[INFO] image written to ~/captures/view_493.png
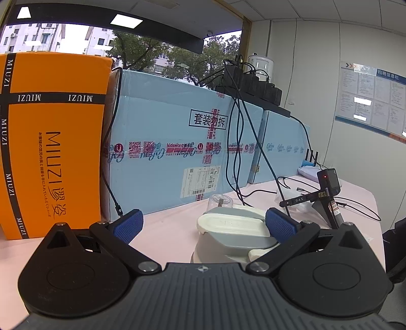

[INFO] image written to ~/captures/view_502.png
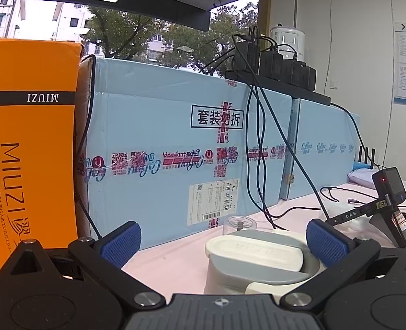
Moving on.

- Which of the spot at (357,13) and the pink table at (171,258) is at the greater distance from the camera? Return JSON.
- {"estimate": "spot at (357,13)"}
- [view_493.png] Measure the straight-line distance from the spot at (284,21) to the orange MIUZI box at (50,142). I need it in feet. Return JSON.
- {"estimate_ft": 10.9}
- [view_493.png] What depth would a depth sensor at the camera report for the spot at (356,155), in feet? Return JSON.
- {"estimate_ft": 5.7}
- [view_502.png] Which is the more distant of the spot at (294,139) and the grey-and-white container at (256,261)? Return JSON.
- {"estimate": "spot at (294,139)"}
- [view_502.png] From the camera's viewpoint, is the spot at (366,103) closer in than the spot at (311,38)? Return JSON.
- {"estimate": true}
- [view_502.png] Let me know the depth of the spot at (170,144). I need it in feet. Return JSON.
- {"estimate_ft": 1.3}
